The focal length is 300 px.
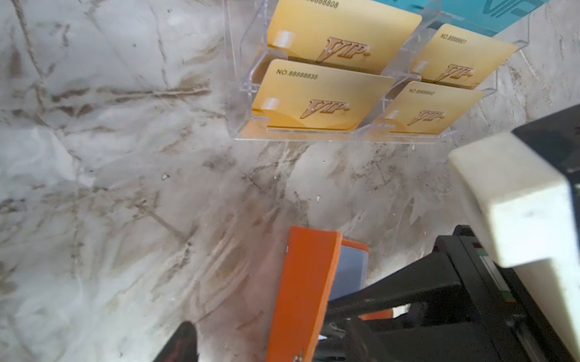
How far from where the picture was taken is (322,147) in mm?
216

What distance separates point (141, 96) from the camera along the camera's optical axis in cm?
15.5

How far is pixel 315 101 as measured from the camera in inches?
6.97

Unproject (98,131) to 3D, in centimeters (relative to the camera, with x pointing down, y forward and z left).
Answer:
(-2.4, 14.4, 9.8)

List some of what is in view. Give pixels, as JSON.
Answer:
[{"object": "clear rack", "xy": [241, 28]}]

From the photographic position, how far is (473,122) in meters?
0.32

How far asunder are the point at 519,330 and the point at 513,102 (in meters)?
0.31

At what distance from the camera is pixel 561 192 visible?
0.08m

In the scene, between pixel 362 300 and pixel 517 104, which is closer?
pixel 362 300

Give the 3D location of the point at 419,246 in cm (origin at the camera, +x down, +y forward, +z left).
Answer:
(5.2, 26.4, -10.9)

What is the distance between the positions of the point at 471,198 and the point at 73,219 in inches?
6.64

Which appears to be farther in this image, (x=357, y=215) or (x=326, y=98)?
(x=357, y=215)

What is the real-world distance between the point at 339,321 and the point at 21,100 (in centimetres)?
18.4

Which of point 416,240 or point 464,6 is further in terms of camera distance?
point 416,240

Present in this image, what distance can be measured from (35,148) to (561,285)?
0.691 feet

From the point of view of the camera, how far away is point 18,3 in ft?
0.42

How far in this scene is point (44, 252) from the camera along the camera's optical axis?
0.433ft

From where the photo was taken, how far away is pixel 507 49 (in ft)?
0.71
